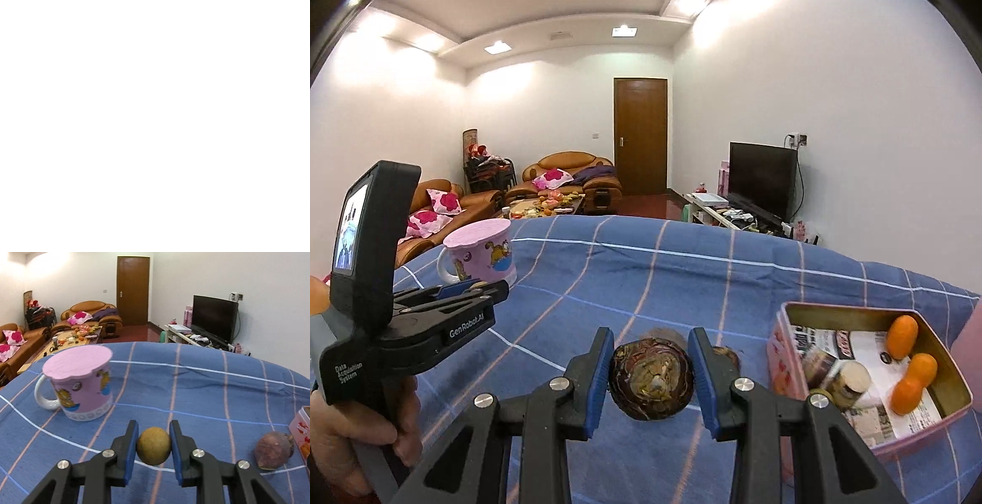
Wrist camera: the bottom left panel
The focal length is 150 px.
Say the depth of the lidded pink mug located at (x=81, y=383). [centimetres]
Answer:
About 16.2 cm.
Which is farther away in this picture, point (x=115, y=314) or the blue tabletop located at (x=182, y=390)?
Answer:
Point (x=115, y=314).
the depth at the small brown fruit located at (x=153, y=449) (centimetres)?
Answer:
About 9.5 cm.
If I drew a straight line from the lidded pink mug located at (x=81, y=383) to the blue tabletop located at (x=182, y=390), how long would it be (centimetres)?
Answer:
About 16.0 cm.
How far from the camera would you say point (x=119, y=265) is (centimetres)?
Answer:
About 313.8 cm.
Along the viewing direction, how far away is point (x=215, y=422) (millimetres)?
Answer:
About 203 mm.
